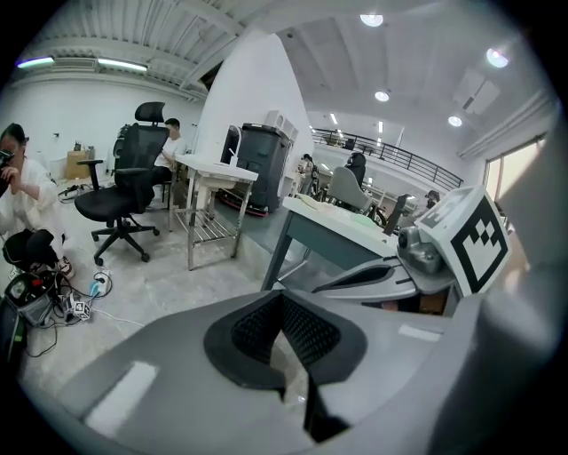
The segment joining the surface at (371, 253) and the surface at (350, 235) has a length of 69 millimeters.
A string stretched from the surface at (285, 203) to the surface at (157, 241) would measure 1314 millimeters.
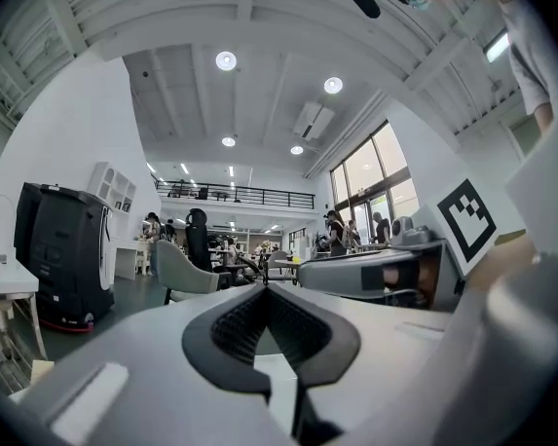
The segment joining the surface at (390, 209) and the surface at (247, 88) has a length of 5864 millimeters.
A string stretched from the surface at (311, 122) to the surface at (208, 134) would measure 4767 millimeters.
